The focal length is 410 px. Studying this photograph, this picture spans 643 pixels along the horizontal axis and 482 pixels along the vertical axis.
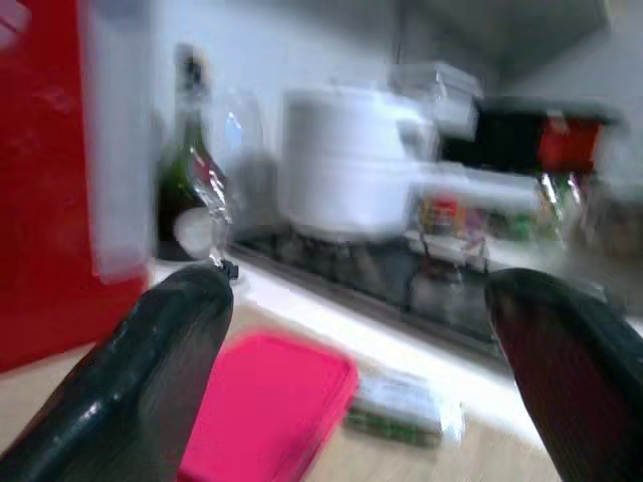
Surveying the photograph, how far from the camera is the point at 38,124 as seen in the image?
229 millimetres

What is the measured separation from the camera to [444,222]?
72.8 centimetres

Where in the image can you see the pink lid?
(266, 407)

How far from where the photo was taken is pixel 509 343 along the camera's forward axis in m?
0.090

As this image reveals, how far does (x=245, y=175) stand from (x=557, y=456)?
1.962ft

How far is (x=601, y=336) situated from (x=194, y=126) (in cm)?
45.1

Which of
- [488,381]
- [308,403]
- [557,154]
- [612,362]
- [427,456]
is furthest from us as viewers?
[557,154]

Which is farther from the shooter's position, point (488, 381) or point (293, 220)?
point (293, 220)

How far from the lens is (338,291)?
425 millimetres

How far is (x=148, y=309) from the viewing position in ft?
0.225

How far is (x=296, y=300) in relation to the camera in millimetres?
415

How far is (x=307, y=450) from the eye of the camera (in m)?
0.143

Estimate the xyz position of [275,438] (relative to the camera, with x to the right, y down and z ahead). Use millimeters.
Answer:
(-17, 68, 145)

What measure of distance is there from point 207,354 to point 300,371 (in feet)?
0.365

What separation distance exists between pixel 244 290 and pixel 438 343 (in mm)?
198

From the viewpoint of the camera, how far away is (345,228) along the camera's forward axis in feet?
1.654

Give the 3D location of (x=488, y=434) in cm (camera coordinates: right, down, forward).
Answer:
(9.9, 11.3, 24.5)

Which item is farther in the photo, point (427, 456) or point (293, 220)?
point (293, 220)
